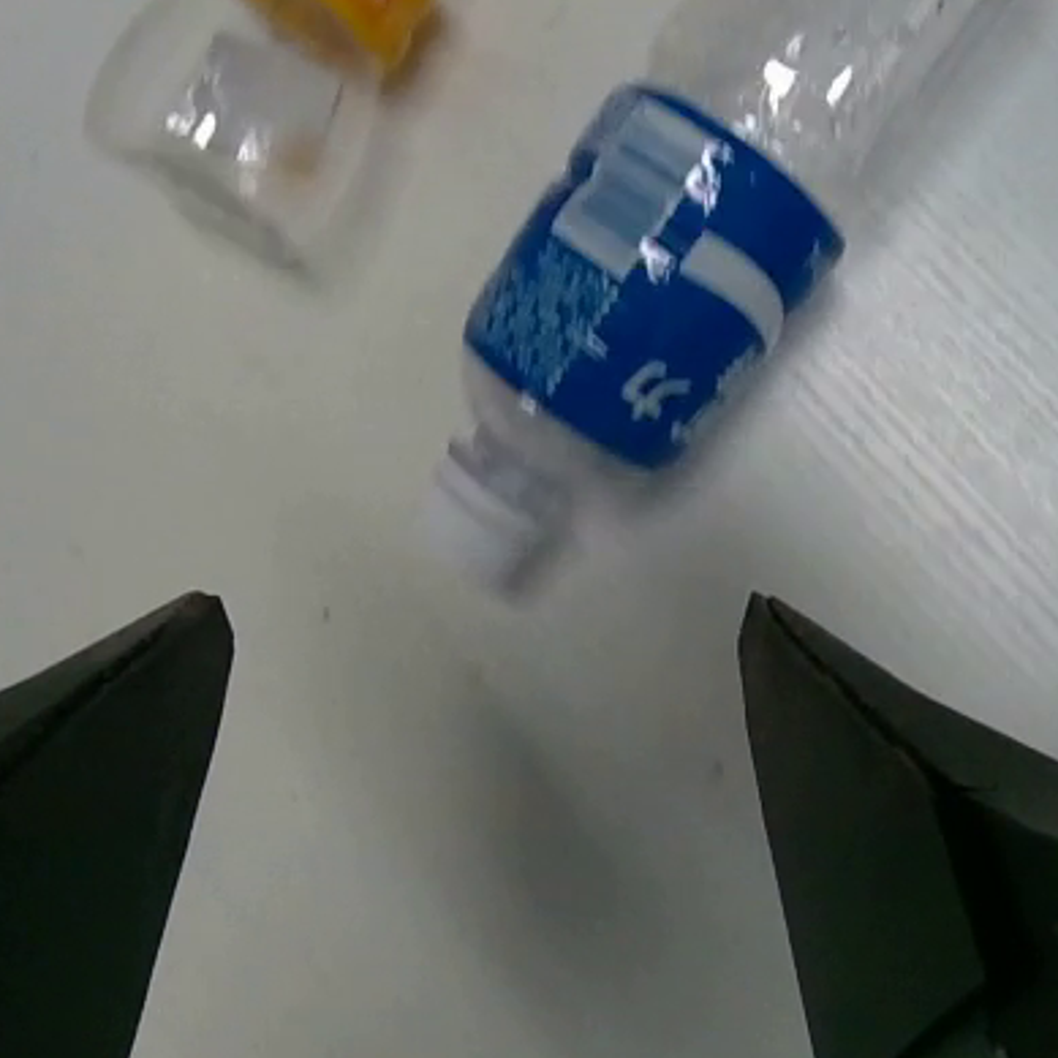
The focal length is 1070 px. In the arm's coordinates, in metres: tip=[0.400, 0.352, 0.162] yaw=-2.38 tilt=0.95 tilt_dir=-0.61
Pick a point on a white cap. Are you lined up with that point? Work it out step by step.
White cap: at (482, 534)
Where the gripper would land if it went straight down: (642, 587)
Error right in the picture ~ -0.031 m
Error up in the picture ~ 0.013 m
Picture right, in the arm's axes = (cos(yaw), sin(yaw)) = (cos(-2.38), sin(-2.38)) = (-0.724, -0.690)
Picture up, in the arm's axes = (-sin(yaw), cos(yaw)) = (0.690, -0.724)
Move = error right * picture right + error up * picture up = -0.031 * (-0.724, -0.690) + 0.013 * (0.690, -0.724) = (0.031, 0.012) m
Goal = tip + move = (0.400, 0.352) + (0.031, 0.012) = (0.431, 0.364) m
Distance to move = sqrt(0.031**2 + 0.012**2) = 0.033 m
Lined up (within 0.02 m)? 0.033 >= 0.02, so no
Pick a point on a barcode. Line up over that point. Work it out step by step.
Barcode: at (632, 189)
Where the gripper would land if it went straight down: (642, 587)
Error right in the picture ~ 0.008 m
Error up in the picture ~ 0.084 m
Picture right, in the arm's axes = (cos(yaw), sin(yaw)) = (cos(-2.38), sin(-2.38)) = (-0.724, -0.690)
Picture up, in the arm's axes = (-sin(yaw), cos(yaw)) = (0.690, -0.724)
Move = error right * picture right + error up * picture up = 0.008 * (-0.724, -0.690) + 0.084 * (0.690, -0.724) = (0.052, -0.066) m
Goal = tip + move = (0.400, 0.352) + (0.052, -0.066) = (0.452, 0.286) m
Distance to move = sqrt(0.052**2 + (-0.066)**2) = 0.084 m
Lined up before the move (within 0.02 m)? 0.084 >= 0.02, so no
